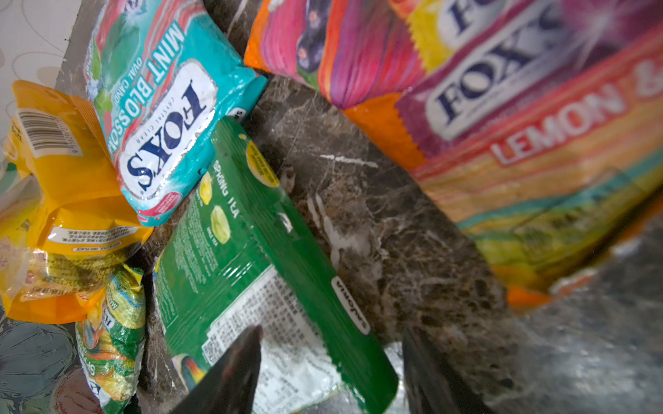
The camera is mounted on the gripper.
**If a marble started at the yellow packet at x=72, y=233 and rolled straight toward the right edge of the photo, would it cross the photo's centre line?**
yes

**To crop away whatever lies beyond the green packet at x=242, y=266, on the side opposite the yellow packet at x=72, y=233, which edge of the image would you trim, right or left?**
right

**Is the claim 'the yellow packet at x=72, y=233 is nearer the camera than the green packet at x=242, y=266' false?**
yes

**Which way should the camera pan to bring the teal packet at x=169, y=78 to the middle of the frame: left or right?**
left

